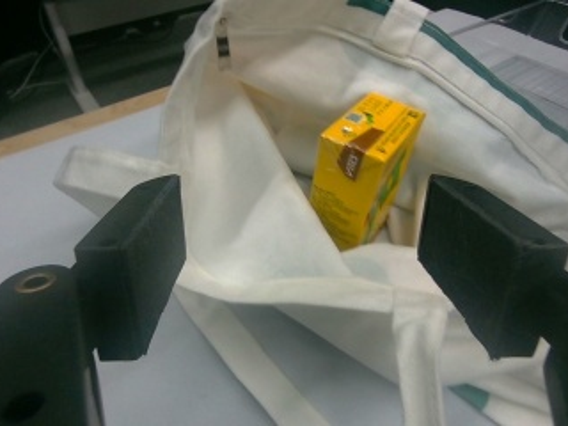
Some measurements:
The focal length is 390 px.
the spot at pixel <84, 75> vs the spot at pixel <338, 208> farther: the spot at pixel <84, 75>
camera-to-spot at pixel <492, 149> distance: 26.3 cm
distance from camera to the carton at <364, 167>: 21.6 cm
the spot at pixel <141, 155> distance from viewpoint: 36.8 cm
